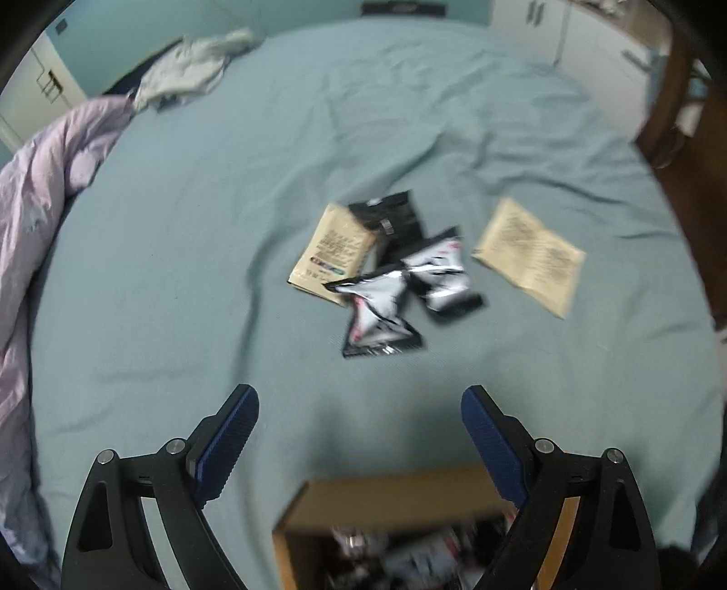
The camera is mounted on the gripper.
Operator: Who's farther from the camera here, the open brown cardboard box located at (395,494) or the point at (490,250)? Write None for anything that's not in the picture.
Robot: The point at (490,250) is further.
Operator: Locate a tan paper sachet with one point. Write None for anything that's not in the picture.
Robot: (334,250)
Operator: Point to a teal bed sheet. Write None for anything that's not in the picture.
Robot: (181,253)
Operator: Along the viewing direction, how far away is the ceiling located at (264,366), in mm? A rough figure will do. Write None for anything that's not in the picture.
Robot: None
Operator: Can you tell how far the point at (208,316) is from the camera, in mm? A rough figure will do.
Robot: Roughly 210 mm from the viewpoint.
